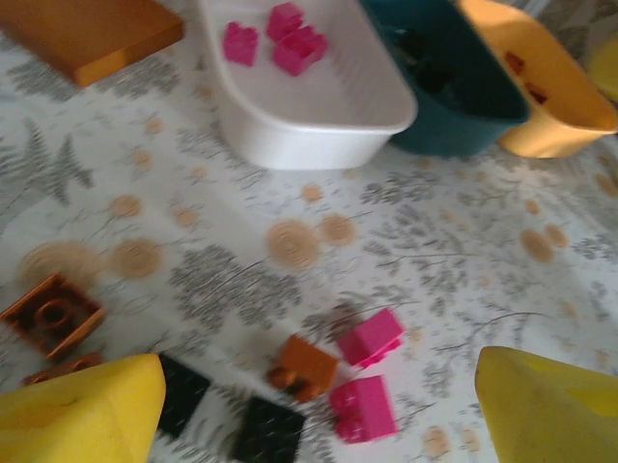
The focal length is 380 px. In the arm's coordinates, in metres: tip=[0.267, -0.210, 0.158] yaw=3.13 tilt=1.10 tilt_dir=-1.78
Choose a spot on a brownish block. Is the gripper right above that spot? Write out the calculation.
Brownish block: pixel (89, 39)
Spot straight below the gripper: (227, 438)
Error right in the picture ~ -0.146 m
Error up in the picture ~ 0.268 m
Picture right, in the arm's axes = (cos(yaw), sin(yaw)) = (cos(3.13), sin(3.13)) = (-1.000, 0.012)
Picture up, in the arm's axes = (-sin(yaw), cos(yaw)) = (-0.012, -1.000)
Move = error right * picture right + error up * picture up = -0.146 * (-1.000, 0.012) + 0.268 * (-0.012, -1.000) = (0.143, -0.270) m
Target = tip + move = (0.267, -0.210) + (0.143, -0.270) = (0.410, -0.480) m
Distance to move = sqrt(0.143**2 + (-0.270)**2) = 0.306 m
Lined up (within 0.02 m)? 0.306 >= 0.02, so no
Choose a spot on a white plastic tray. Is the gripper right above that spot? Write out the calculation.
White plastic tray: pixel (307, 113)
Spot straight below the gripper: (227, 438)
Error right in the picture ~ 0.040 m
Error up in the picture ~ 0.273 m
Picture right, in the arm's axes = (cos(yaw), sin(yaw)) = (cos(3.13), sin(3.13)) = (-1.000, 0.012)
Picture up, in the arm's axes = (-sin(yaw), cos(yaw)) = (-0.012, -1.000)
Move = error right * picture right + error up * picture up = 0.040 * (-1.000, 0.012) + 0.273 * (-0.012, -1.000) = (-0.043, -0.273) m
Target = tip + move = (0.267, -0.210) + (-0.043, -0.273) = (0.224, -0.483) m
Distance to move = sqrt((-0.043)**2 + (-0.273)**2) = 0.276 m
Lined up (within 0.02 m)? 0.276 >= 0.02, so no
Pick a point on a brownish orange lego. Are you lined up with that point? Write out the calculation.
Brownish orange lego: pixel (305, 370)
Spot straight below the gripper: (227, 438)
Error right in the picture ~ 0.033 m
Error up in the picture ~ 0.030 m
Picture right, in the arm's axes = (cos(yaw), sin(yaw)) = (cos(3.13), sin(3.13)) = (-1.000, 0.012)
Picture up, in the arm's axes = (-sin(yaw), cos(yaw)) = (-0.012, -1.000)
Move = error right * picture right + error up * picture up = 0.033 * (-1.000, 0.012) + 0.030 * (-0.012, -1.000) = (-0.033, -0.030) m
Target = tip + move = (0.267, -0.210) + (-0.033, -0.030) = (0.234, -0.240) m
Distance to move = sqrt((-0.033)**2 + (-0.030)**2) = 0.045 m
Lined up (within 0.02 m)? 0.045 >= 0.02, so no
